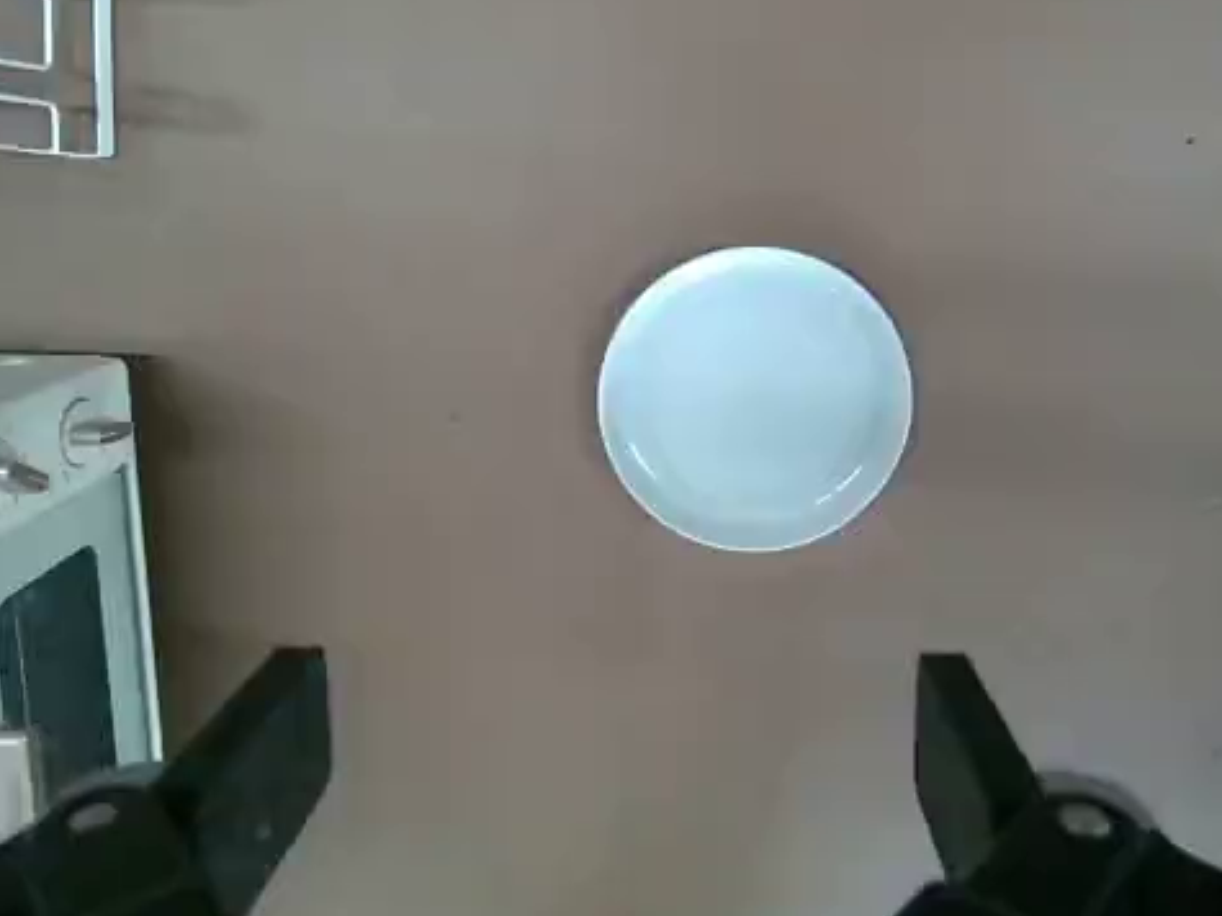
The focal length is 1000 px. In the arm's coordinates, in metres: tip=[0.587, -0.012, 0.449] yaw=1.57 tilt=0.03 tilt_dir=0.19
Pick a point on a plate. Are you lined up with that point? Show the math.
Plate: at (755, 392)
Where the gripper would land: (675, 316)
Error right in the image ~ 0.047 m
Error up in the image ~ -0.047 m
Image right, in the arm's axes = (cos(yaw), sin(yaw)) = (cos(1.57), sin(1.57)) = (0.001, 1.000)
Image up, in the arm's axes = (-sin(yaw), cos(yaw)) = (-1.000, 0.001)
Move = error right * image right + error up * image up = 0.047 * (0.001, 1.000) + (-0.047) * (-1.000, 0.001) = (0.047, 0.047) m
Goal = tip + move = (0.587, -0.012) + (0.047, 0.047) = (0.634, 0.035) m
Distance to move = sqrt(0.047**2 + 0.047**2) = 0.066 m
Lined up (within 0.02 m)? 0.066 >= 0.02, so no
